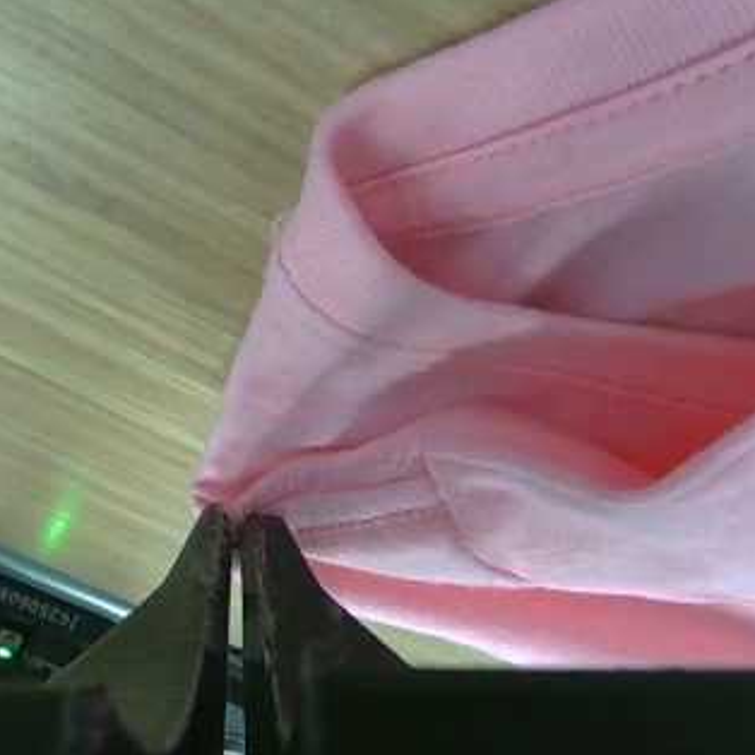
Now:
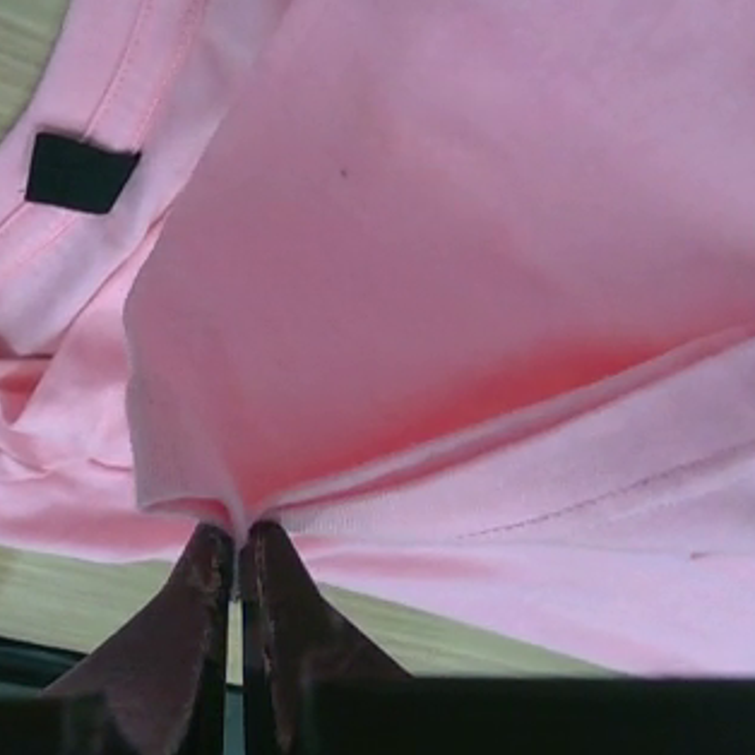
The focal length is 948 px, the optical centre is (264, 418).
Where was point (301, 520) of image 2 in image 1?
moved
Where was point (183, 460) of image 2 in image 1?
moved
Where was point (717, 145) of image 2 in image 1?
out of view
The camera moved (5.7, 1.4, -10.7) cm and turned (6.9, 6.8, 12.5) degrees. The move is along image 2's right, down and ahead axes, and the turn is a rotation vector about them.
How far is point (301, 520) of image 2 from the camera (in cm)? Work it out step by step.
Same point in image 1: it moved, so can't triangulate
Depth ≈ 17.6 cm
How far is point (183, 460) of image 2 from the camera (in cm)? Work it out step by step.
Same point in image 1: it moved, so can't triangulate
Depth ≈ 15.6 cm
